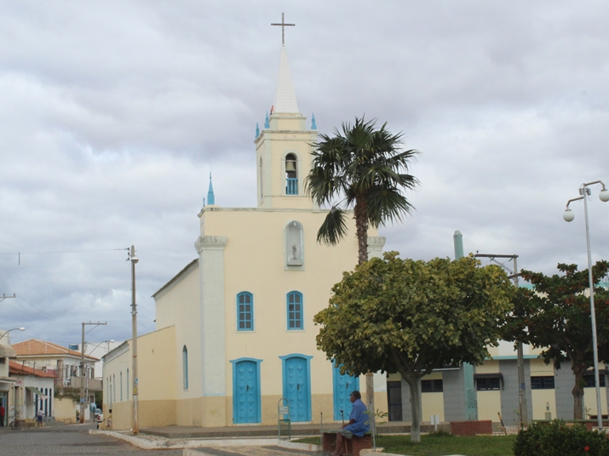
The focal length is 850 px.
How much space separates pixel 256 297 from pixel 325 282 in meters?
2.87

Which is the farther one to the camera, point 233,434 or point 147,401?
point 147,401

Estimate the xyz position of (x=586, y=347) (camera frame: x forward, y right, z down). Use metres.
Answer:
(28.43, 9.37, 3.98)

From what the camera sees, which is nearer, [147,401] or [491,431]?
[491,431]

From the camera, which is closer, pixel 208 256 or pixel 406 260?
pixel 406 260

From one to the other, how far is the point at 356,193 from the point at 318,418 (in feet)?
41.5

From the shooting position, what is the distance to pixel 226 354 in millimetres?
32660

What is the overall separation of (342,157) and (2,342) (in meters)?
48.2

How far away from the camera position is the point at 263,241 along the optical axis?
111 feet

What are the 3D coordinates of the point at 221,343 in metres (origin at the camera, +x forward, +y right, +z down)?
(32.53, -3.20, 4.42)

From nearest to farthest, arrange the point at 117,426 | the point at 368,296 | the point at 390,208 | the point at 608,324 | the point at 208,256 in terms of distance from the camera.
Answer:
the point at 368,296, the point at 390,208, the point at 608,324, the point at 208,256, the point at 117,426

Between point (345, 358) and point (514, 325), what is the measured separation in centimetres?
1062

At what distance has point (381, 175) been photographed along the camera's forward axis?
23.6m

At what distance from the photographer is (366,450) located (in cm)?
1718

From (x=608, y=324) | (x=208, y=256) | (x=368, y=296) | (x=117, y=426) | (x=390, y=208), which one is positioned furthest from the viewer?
(x=117, y=426)

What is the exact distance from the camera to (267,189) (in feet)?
114

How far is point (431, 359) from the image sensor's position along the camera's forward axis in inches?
807

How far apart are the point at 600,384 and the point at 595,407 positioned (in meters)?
1.09

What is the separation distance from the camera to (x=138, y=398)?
121ft

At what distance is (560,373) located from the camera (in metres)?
39.9

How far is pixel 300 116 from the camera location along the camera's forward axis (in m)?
35.5

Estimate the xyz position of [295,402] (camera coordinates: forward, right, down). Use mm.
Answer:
(32981, -364, 6782)

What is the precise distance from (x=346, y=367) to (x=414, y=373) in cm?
162
